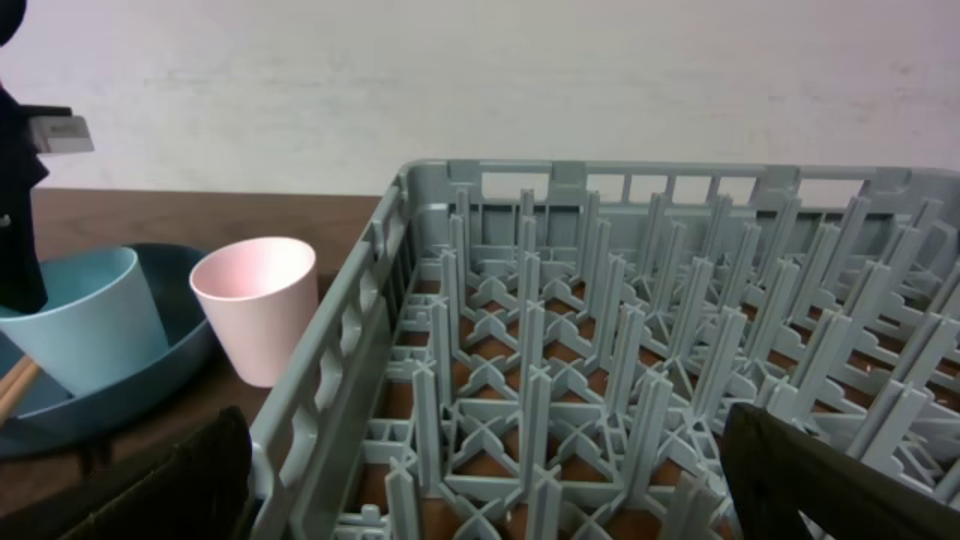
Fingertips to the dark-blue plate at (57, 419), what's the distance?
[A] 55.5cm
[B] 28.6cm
[B]
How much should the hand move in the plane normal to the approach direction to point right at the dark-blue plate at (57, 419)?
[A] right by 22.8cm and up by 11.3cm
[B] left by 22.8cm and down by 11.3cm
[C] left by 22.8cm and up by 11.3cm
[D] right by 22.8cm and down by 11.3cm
[B]
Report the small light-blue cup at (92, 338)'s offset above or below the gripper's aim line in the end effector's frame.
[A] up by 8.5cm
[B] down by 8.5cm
[B]
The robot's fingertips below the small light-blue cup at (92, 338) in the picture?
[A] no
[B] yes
[B]
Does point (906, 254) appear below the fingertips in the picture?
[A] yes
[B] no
[B]
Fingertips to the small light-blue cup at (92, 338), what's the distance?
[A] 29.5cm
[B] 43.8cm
[A]
